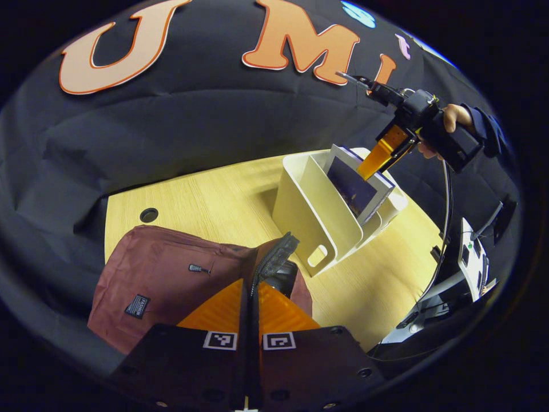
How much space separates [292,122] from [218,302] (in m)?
0.61

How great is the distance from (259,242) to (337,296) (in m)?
0.25

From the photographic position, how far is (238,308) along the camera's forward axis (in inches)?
3.68

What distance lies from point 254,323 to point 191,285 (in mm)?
231

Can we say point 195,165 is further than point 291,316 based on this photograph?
Yes

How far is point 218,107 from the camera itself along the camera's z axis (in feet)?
1.27

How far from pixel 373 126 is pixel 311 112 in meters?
0.48

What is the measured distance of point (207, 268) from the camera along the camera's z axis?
0.29m

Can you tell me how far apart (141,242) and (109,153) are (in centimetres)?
29.9

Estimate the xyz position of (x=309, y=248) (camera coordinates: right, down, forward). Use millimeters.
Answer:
(79, 104, 392)

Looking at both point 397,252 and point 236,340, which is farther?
point 397,252

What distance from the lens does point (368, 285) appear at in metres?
0.41

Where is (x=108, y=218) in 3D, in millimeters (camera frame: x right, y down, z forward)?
(-491, 40, 381)

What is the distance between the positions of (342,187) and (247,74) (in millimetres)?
382

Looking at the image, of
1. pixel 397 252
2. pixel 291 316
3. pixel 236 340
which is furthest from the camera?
pixel 397 252

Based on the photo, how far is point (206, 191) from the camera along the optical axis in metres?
0.54

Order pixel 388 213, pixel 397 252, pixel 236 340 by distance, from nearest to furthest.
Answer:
pixel 236 340
pixel 388 213
pixel 397 252

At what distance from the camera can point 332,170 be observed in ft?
1.36

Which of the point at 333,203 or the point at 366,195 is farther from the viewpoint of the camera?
the point at 333,203

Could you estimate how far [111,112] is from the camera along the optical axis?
9.08 inches

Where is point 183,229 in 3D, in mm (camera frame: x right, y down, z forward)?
(-235, 71, 431)

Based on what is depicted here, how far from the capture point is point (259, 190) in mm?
584

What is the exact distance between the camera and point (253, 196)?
56.1 cm
